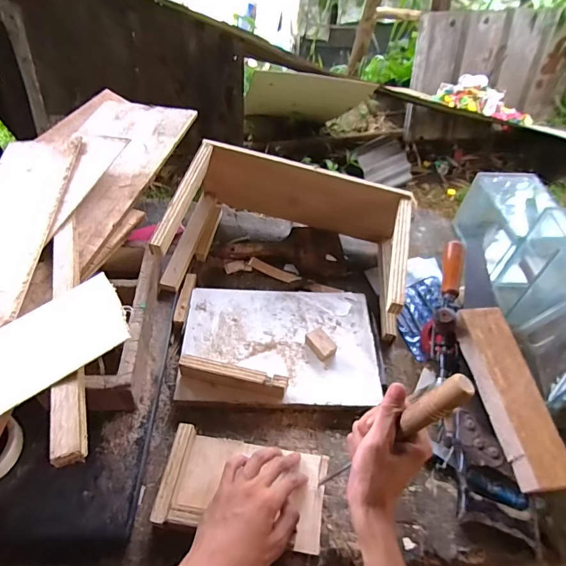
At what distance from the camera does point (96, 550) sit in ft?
1.399

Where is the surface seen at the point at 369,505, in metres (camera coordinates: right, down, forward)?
(0.083, 0.212, 0.385)

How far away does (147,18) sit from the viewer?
2004 millimetres

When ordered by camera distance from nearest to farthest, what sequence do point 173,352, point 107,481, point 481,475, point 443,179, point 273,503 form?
point 273,503
point 107,481
point 481,475
point 173,352
point 443,179

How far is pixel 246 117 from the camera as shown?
2.371 m

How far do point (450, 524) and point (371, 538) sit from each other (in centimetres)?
16.2

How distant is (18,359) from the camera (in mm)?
434

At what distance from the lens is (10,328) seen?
47.0 cm

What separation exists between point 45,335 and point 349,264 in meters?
0.498

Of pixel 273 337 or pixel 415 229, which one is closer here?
pixel 273 337

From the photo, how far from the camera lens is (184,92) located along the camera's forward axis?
2227 millimetres

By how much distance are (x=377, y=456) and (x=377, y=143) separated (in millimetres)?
2343

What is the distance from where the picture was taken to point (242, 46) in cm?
185.8

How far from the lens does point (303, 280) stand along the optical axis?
2.328ft

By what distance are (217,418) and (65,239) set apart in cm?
32.4

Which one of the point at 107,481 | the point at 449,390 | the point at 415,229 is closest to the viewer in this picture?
the point at 449,390

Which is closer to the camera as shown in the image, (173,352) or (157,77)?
(173,352)

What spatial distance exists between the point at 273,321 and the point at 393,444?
0.277 metres

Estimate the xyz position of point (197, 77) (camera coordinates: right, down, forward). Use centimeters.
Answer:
(-45.2, -108.7, 213.8)

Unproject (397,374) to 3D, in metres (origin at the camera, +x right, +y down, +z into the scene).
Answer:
(0.170, 0.136, 0.604)

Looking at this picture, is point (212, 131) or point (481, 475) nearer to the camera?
point (481, 475)

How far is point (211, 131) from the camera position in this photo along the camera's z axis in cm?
231.7

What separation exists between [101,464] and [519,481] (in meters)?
0.496
